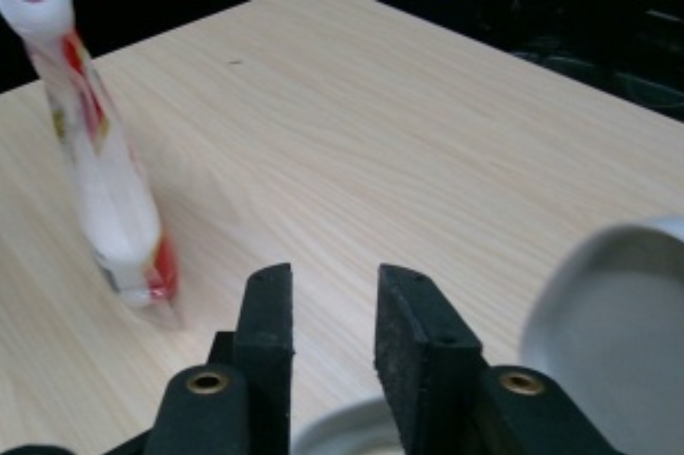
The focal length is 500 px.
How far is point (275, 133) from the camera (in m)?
0.421
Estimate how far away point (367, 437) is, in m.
0.253
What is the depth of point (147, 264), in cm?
25.4
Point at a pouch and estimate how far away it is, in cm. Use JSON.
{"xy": [110, 206], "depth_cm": 23.4}
